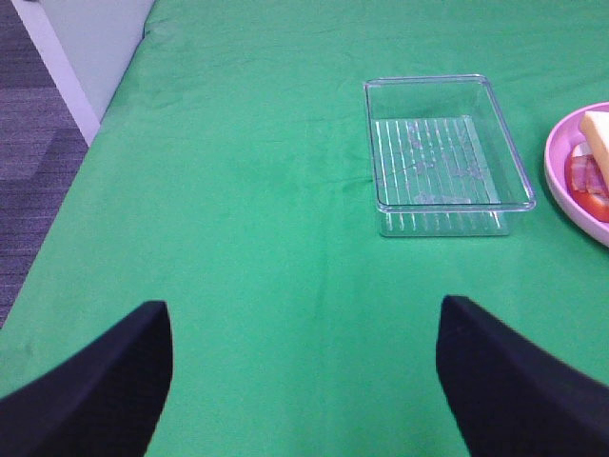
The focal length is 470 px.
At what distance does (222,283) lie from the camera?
0.417 metres

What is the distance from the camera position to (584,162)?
0.455 meters

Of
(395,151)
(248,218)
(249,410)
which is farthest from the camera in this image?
(395,151)

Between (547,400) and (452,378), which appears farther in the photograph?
(452,378)

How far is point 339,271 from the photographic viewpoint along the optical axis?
41.8 centimetres

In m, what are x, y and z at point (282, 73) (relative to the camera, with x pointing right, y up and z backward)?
(-0.027, 0.177, -0.623)

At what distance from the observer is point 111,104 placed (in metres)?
0.597

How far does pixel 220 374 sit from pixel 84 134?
0.376 metres

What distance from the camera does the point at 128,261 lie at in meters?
0.437

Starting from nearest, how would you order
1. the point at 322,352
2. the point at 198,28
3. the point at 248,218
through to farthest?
1. the point at 322,352
2. the point at 248,218
3. the point at 198,28

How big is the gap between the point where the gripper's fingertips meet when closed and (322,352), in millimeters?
264

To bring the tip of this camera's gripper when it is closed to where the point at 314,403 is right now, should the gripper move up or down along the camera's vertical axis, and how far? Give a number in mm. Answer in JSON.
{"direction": "down", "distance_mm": 112}

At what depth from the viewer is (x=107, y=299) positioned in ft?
1.351

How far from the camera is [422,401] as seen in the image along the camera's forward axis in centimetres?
34.4

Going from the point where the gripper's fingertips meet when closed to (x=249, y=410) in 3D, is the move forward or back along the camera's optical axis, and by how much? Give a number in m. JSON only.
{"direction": "forward", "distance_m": 0.225}

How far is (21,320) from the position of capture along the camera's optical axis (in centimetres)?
40.3

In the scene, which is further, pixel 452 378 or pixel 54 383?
pixel 452 378

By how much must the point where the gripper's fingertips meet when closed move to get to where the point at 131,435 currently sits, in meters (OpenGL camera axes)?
(-0.034, -0.014, 0.025)

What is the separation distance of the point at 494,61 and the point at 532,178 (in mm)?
213

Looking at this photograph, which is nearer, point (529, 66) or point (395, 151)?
point (395, 151)

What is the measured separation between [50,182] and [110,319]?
1329mm

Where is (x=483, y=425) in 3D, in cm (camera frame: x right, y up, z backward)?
(3.7, -4.4, -9.6)

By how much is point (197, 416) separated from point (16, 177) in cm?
152.1

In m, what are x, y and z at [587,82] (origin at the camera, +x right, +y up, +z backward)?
(0.347, 0.153, -0.578)

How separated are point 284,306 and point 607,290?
27.0 centimetres

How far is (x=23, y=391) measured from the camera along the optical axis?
3.07 inches

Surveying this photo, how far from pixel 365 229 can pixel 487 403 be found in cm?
35.4
